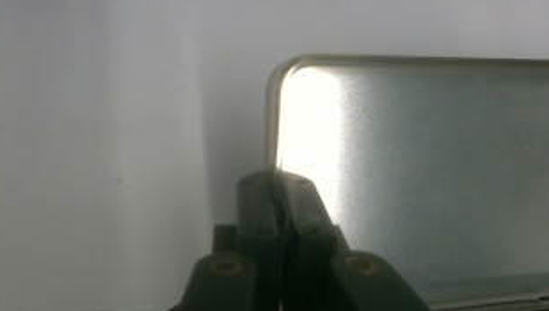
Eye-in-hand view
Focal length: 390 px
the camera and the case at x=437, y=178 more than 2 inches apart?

yes

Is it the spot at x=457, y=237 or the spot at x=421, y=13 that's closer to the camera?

the spot at x=457, y=237

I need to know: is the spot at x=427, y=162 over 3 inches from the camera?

yes

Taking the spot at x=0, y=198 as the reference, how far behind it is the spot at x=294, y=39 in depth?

approximately 1.3 inches

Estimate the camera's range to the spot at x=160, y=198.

approximately 5.1 inches

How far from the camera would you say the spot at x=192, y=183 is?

approximately 5.2 inches

